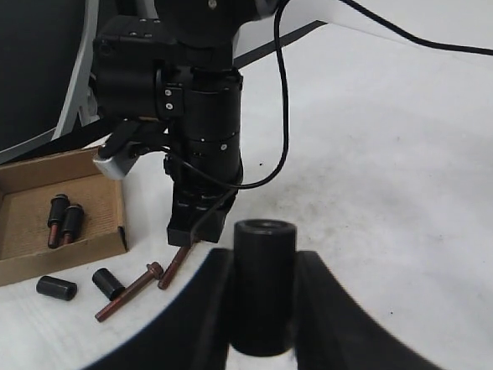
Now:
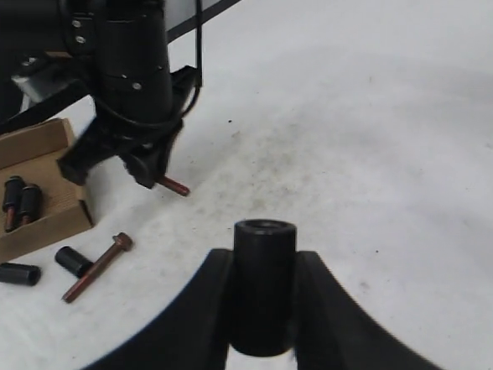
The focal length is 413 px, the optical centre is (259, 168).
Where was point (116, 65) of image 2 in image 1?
moved
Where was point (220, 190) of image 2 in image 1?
hidden
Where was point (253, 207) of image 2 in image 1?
hidden
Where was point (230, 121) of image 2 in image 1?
[261, 164]
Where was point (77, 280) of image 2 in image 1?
[109, 302]
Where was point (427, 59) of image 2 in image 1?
[456, 127]
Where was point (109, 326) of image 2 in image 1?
hidden
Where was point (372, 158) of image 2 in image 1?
[395, 218]
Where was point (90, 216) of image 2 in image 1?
[126, 242]
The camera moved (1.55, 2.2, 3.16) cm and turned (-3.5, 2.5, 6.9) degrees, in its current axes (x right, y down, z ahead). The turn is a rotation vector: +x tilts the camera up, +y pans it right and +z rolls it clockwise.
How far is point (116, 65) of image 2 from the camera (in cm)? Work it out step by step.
Match in image 1: it moved, so can't triangulate
Depth ≈ 29.8 cm
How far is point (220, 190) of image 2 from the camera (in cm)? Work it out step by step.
Match in image 1: hidden, so can't triangulate
Depth ≈ 44.7 cm
